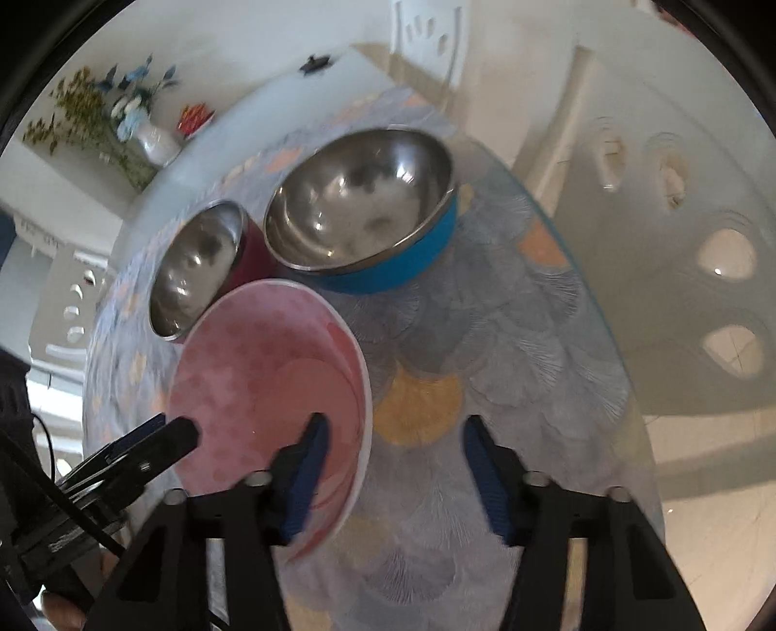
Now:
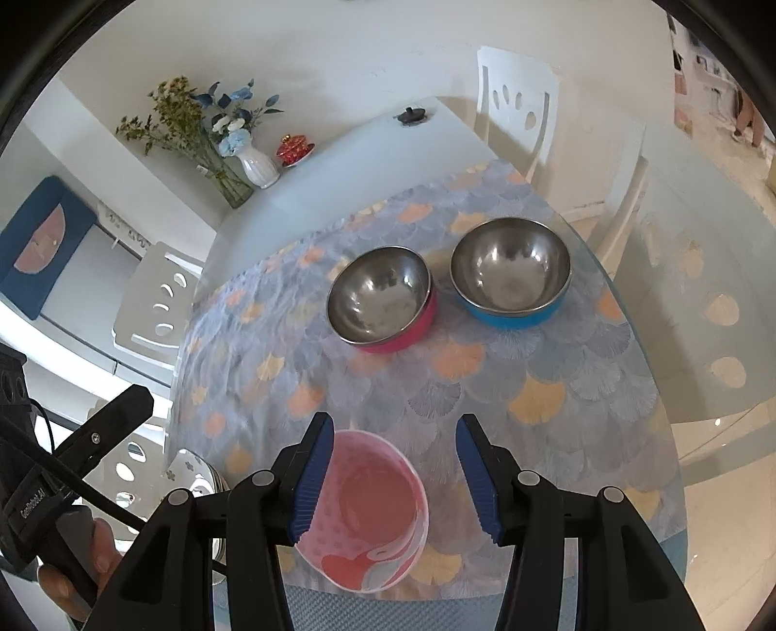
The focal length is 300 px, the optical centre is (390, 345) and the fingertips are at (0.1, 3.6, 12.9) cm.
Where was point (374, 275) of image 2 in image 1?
[198, 245]
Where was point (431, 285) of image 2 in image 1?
[242, 243]
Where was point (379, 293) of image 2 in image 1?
[210, 267]
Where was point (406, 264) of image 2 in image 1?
[228, 223]
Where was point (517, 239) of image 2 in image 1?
[371, 157]
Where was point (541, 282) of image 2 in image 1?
[415, 210]
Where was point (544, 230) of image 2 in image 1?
[409, 134]
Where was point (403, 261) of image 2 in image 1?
[225, 220]
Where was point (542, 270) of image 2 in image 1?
[415, 192]
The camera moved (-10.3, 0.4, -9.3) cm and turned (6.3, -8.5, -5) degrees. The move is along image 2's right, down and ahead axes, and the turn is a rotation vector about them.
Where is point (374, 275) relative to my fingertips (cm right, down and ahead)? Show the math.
Match in image 1: (198, 245)
Lens distortion: too large to triangulate
Estimated depth ≈ 33.2 cm
Right of the camera = (x − centre x) × depth ÷ focal length = (374 − 390) × 33.2 ÷ 300 = -1.8 cm
Down from the camera = (y − centre y) × depth ÷ focal length = (275 − 345) × 33.2 ÷ 300 = -7.7 cm
Offset = (right, down, depth) − fingertips = (-1.8, -7.7, 33.2) − (0.1, 3.6, 12.9) = (-1.9, -11.3, 20.3) cm
Between the fingers? no
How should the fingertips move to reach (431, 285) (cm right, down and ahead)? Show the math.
Match in image 1: (242, 243)
Lens distortion: too large to triangulate
Estimated depth ≈ 28.1 cm
Right of the camera ≈ 4.0 cm
Down from the camera ≈ -5.8 cm
Offset = (right, down, depth) − fingertips = (4.0, -5.8, 28.1) − (0.1, 3.6, 12.9) = (3.9, -9.4, 15.2) cm
Between the fingers? no
